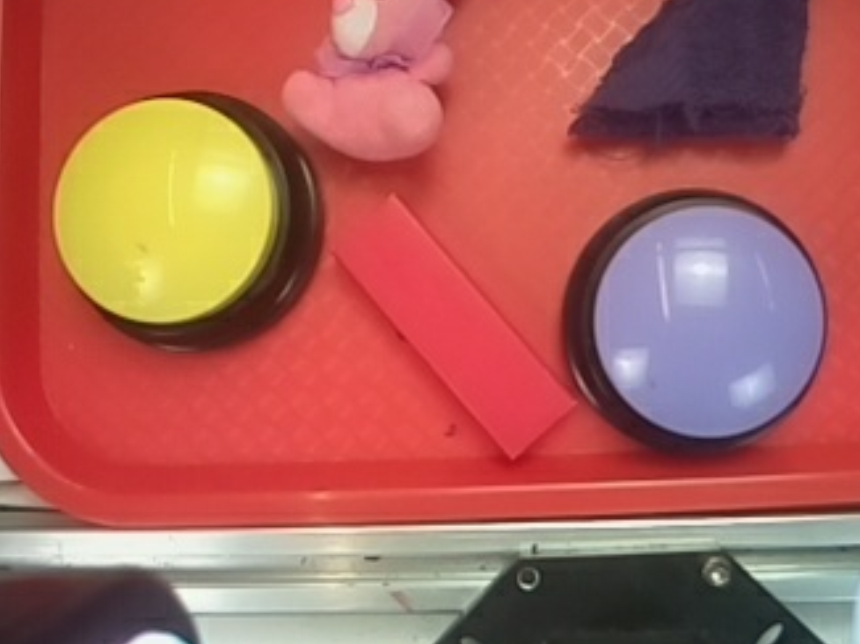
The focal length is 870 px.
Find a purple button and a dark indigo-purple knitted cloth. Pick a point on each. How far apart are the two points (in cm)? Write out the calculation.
Purple button: at (697, 318), depth ≈ 26.4 cm
Dark indigo-purple knitted cloth: at (713, 9), depth ≈ 28.6 cm
Offset in the image plane ≈ 10.2 cm
Depth offset = 28.6 - 26.4 = 2.2 cm
Total distance = sqrt(offset in the image plane^2 + depth offset^2) = sqrt(10.2^2 + 2.2^2) = 10.4 cm
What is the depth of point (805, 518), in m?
0.289
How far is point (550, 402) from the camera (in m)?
0.285
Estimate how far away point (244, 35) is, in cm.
30.2
